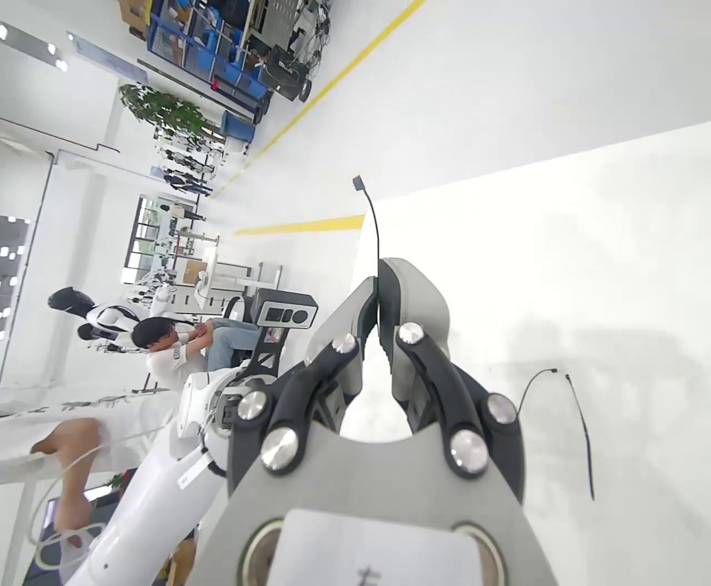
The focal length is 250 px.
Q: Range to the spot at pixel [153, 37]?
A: ~3.392 metres
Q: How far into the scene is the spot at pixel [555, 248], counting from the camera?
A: ~0.269 metres
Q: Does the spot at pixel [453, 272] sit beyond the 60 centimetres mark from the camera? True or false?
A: false
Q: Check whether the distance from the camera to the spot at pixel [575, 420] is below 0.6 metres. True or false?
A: true
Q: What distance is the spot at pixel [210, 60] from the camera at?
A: ~3.633 metres
